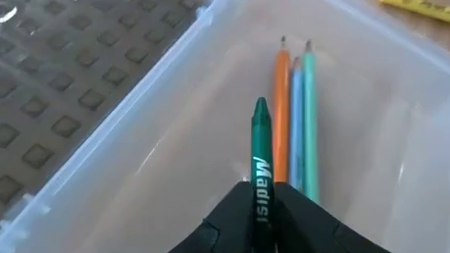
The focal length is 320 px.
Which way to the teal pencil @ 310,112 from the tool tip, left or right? right
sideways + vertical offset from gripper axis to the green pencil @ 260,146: left by 0.2 cm, up by 1.8 cm
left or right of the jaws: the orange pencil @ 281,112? right
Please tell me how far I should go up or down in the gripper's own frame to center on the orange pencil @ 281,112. up by 1.6 cm
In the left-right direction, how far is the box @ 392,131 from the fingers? right by 7.8 cm
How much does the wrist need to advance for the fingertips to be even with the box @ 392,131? around 7.5 cm
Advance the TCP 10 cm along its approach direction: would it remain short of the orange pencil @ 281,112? no
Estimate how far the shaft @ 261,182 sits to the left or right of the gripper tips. left by 0.3 cm
